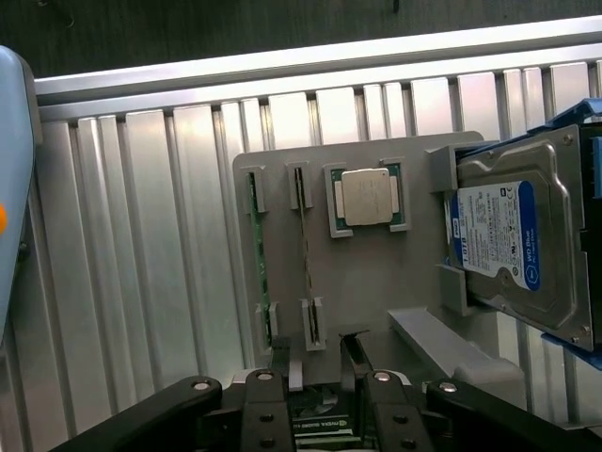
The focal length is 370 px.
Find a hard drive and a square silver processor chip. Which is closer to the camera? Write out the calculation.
Hard drive: pixel (517, 226), depth ≈ 20.4 cm
Square silver processor chip: pixel (367, 187), depth ≈ 29.0 cm
Compare the depths: 20.4 < 29.0
Closer: hard drive
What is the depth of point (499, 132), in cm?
31.7
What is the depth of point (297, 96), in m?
0.308
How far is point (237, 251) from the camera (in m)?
0.312
